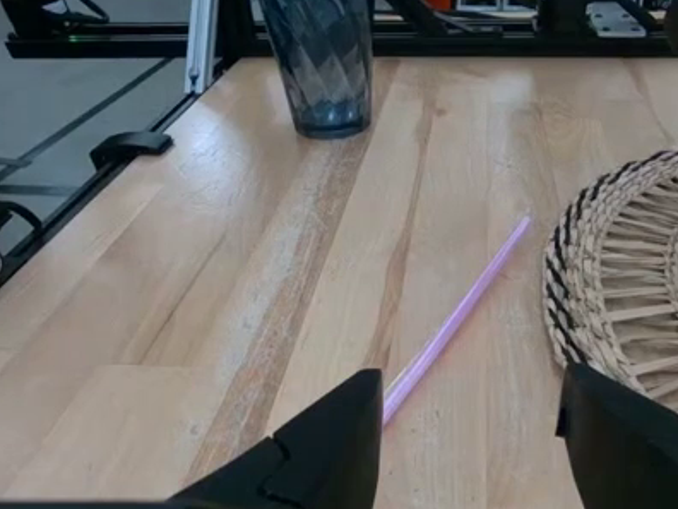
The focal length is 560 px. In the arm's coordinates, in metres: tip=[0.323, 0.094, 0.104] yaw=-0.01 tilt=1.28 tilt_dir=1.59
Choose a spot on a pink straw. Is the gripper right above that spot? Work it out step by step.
Pink straw: at (457, 317)
Spot straight below the gripper: below the image
Offset right in the image ≈ 0.004 m
Offset up in the image ≈ 0.143 m
Image right, in the arm's axes = (cos(yaw), sin(yaw)) = (cos(-0.01), sin(-0.01)) = (1.000, -0.010)
Image up, in the arm's axes = (-sin(yaw), cos(yaw)) = (0.010, 1.000)
Move = offset right · image right + offset up · image up = 0.004 · (1.000, -0.010) + 0.143 · (0.010, 1.000) = (0.005, 0.143) m
Goal = tip + move = (0.323, 0.094) + (0.005, 0.143) = (0.328, 0.237) m
Distance to move = √(0.005² + 0.143²) = 0.143 m
Lined up (within 0.02 m)? 0.143 ≥ 0.02, so no
